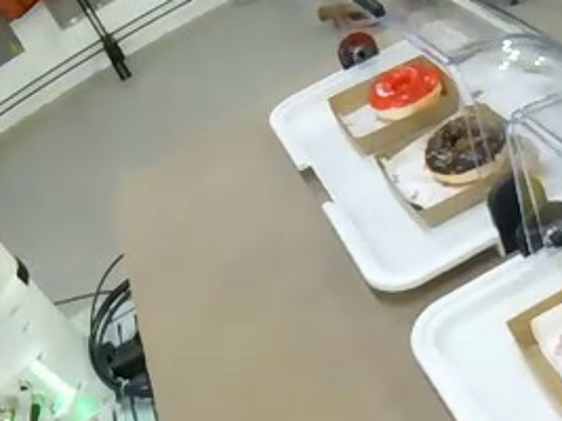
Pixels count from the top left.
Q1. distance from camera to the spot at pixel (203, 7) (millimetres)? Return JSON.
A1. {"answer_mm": 4509}

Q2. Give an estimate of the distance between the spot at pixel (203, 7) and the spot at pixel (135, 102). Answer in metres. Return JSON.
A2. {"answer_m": 0.940}

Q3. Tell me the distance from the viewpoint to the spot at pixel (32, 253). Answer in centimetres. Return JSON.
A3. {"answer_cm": 310.6}

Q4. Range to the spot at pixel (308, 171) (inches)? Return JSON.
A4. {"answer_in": 36.9}

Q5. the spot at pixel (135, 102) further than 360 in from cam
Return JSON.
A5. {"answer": false}

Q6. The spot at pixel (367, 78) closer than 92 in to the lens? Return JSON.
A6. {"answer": true}

